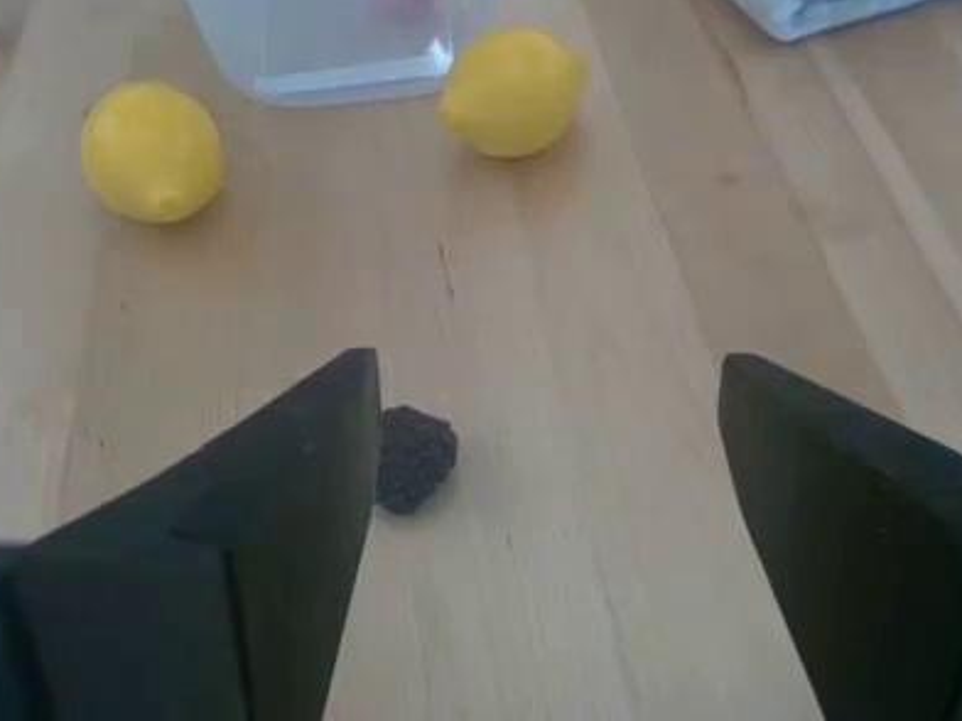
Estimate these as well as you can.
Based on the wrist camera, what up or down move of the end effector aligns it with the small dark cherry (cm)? 6.1cm down.
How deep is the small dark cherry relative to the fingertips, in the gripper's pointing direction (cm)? Around 8.2cm.
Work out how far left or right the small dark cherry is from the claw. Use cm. 2.7cm to the left.
